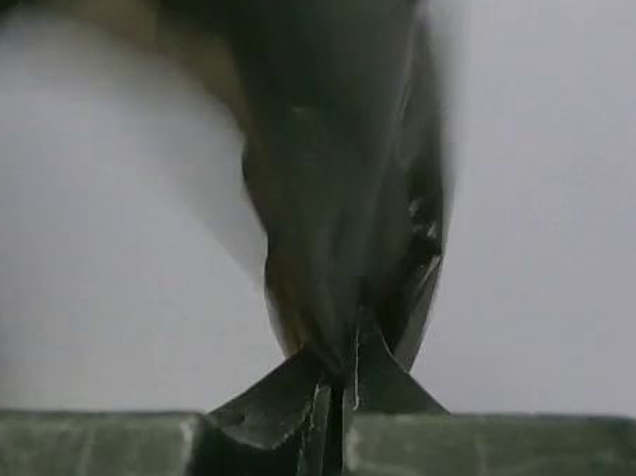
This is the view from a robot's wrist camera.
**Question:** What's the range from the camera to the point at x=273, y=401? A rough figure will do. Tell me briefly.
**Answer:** I'd estimate 8 cm.

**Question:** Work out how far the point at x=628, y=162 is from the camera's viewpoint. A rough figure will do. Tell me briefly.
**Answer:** Roughly 40 cm from the viewpoint.

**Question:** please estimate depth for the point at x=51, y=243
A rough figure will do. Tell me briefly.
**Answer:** 56 cm.

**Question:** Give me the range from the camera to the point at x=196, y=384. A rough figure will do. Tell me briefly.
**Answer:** I'd estimate 50 cm.

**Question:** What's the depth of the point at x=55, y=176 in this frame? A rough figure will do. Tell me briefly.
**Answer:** 56 cm or so.

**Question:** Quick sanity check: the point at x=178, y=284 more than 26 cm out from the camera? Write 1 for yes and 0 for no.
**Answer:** 1

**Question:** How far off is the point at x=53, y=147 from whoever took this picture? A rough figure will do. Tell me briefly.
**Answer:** Looks like 56 cm.

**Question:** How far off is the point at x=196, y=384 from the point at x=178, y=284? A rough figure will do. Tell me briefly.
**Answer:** Roughly 9 cm in a straight line.

